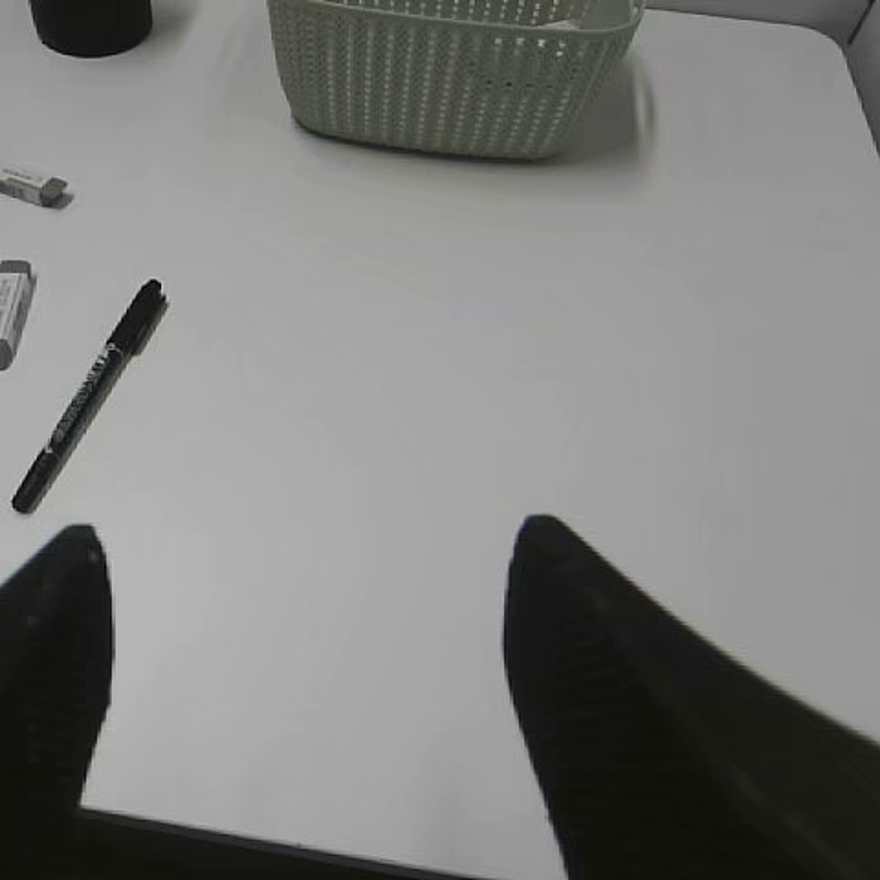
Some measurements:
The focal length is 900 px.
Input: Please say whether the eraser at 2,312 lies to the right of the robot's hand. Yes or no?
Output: No.
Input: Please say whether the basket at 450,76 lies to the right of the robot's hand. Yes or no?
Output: Yes.
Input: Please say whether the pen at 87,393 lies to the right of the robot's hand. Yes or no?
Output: No.
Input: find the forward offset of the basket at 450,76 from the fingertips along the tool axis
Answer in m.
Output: 0.405 metres.
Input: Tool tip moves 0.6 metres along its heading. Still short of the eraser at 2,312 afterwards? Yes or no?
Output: No.
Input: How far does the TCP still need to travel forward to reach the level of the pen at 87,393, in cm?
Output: 27.1 centimetres.
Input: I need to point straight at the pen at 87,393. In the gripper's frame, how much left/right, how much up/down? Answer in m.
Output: 0.097 metres to the left, 0.088 metres down.
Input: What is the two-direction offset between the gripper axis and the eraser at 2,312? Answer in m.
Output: 0.142 metres to the left, 0.063 metres down.
